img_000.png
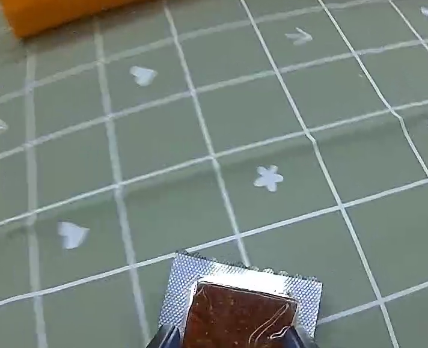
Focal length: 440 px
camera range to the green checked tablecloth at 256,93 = 247 mm
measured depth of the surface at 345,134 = 225 mm
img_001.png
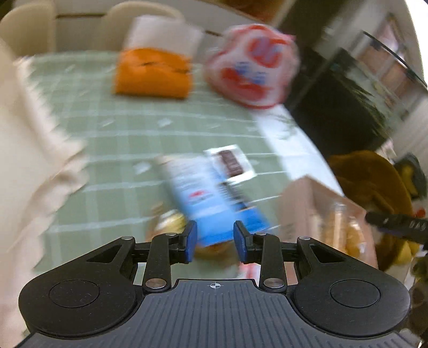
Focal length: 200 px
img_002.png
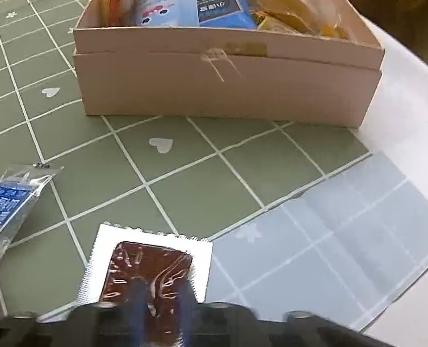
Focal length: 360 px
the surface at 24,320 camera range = 77 mm
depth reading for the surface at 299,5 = 271 mm
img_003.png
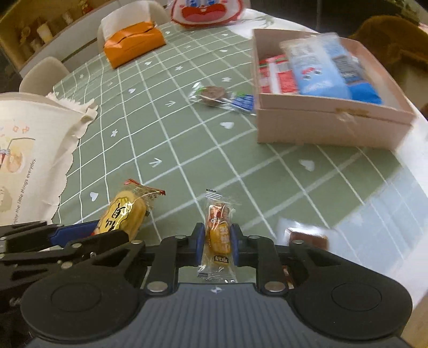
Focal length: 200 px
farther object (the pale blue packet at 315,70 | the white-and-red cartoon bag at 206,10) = the white-and-red cartoon bag
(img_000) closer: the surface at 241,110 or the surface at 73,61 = the surface at 241,110
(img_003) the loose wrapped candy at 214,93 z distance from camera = 265 mm
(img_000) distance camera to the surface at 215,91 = 252 mm
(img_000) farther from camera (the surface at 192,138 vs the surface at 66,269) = the surface at 192,138
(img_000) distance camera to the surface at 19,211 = 226 mm
